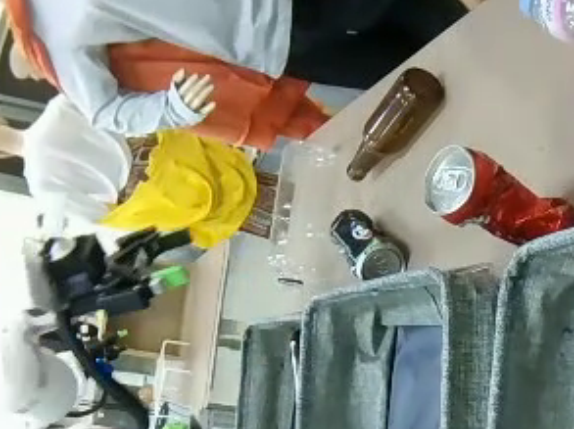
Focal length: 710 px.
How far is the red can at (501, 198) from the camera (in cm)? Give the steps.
True size ≈ 4.6 cm
Edges: (490, 232), (510, 173)
Size in the image = √((510 − 490)² + (232 − 173)²) = 62 px
Depth = focal length × true size / size in the image = 710 × 4.6 / 62 = 52.7 cm
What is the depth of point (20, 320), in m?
0.748
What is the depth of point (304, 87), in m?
1.516
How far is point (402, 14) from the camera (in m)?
1.299
